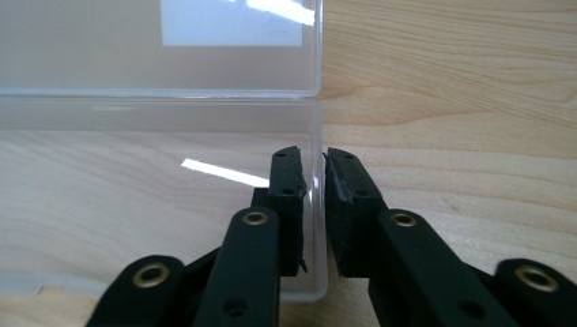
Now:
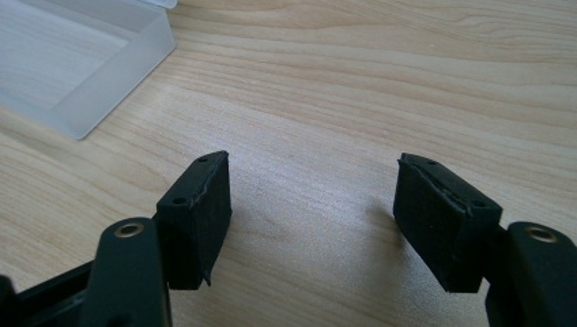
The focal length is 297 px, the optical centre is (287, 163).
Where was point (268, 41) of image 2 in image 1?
[345, 147]
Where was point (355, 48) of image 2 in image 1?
[454, 151]
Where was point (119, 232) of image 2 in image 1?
on the gripper
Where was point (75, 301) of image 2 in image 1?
on the gripper
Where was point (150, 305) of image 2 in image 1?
on the gripper
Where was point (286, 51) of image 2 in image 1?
[370, 161]
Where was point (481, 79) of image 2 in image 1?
out of view
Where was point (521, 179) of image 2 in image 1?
out of view
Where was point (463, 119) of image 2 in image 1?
out of view
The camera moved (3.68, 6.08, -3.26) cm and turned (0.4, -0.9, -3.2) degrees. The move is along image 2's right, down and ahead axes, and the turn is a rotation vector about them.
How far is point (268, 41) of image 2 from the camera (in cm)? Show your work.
Same point in image 1: (345, 147)
Lens distortion: small
Without the rotation = (345, 147) rotated by (-0.4, 0.9, 3.2) degrees = (351, 152)
Shift in y = 152 - 41 = 111 px
Pixels from centre = 152 - 163 = -11 px
Depth = (focal length · move down - pixels from centre · move ahead) / shift = (297 · 6.08 - (-11) · (-3.26)) / 111 = (1805.76 - 35.86) / 111 = 1769.9 / 111 = 15.9 cm
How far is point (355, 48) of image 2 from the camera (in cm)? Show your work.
Same point in image 1: (454, 151)
Lens distortion: small
Without the rotation = (454, 151) rotated by (-0.4, 0.9, 3.2) degrees = (461, 163)
Shift in y = 163 - 48 = 115 px
Pixels from centre = 163 - 163 = 0 px
Depth = (focal length · move down - pixels from centre · move ahead) / shift = (297 · 6.08 - 0 · (-3.26)) / 115 = (1805.76 - 0) / 115 = 1805.76 / 115 = 15.7 cm
